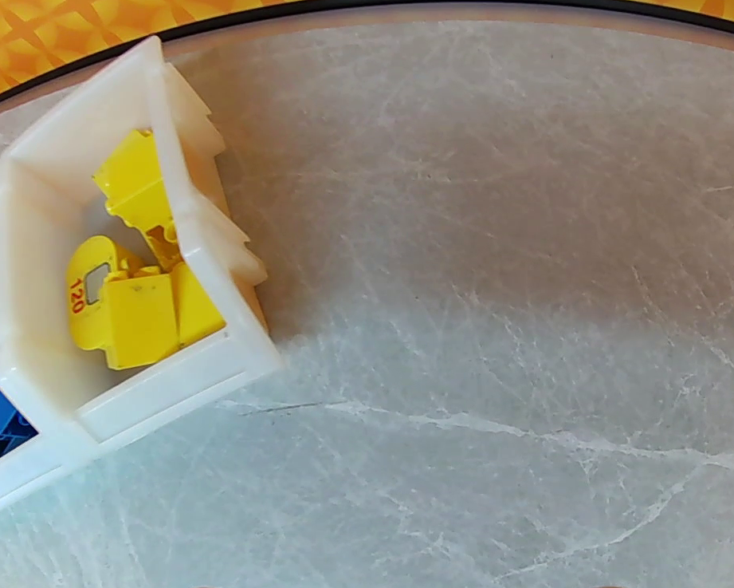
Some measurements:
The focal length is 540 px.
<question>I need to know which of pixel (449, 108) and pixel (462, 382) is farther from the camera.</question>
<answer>pixel (449, 108)</answer>
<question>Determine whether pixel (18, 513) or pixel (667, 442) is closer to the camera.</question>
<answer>pixel (667, 442)</answer>
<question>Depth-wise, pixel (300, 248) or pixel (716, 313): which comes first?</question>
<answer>pixel (716, 313)</answer>
